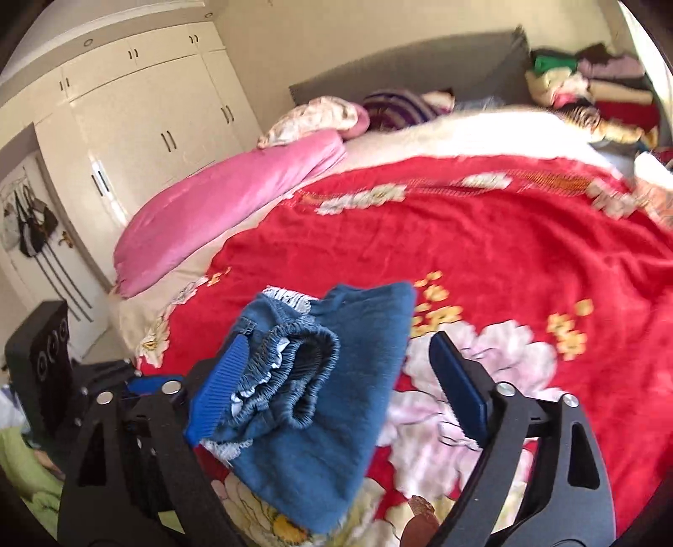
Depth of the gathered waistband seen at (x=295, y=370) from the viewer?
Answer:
0.201 m
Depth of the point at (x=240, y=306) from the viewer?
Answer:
0.381 m
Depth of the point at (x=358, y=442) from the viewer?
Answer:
0.159 m
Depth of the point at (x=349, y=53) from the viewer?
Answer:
1.724 m
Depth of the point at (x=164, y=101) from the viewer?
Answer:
1.739 m
